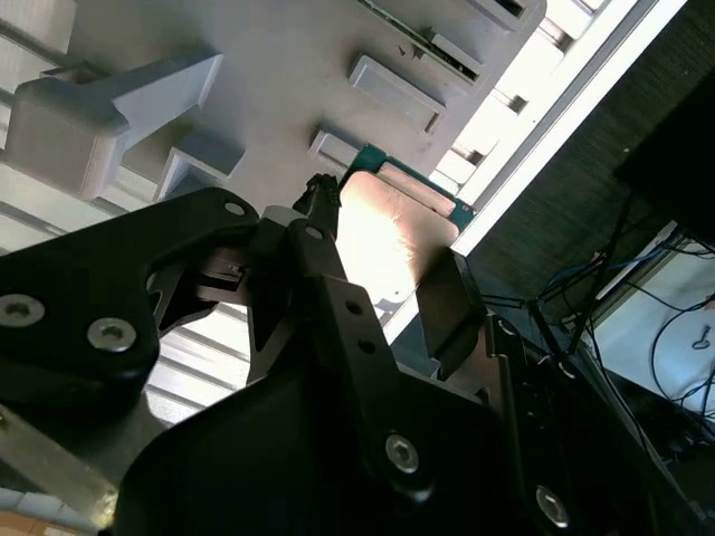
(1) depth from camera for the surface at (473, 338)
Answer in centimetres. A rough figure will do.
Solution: The camera is 13 cm from the surface at (473, 338).
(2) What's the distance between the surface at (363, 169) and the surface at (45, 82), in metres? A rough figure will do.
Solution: It comes to 0.10 m.
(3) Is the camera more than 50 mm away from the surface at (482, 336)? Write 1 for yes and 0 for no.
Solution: 1
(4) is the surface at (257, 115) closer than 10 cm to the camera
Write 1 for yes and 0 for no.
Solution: 0
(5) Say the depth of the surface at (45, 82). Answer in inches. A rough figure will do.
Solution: Somewhere near 5 in.
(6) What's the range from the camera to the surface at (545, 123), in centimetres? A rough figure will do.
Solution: Maybe 27 cm.
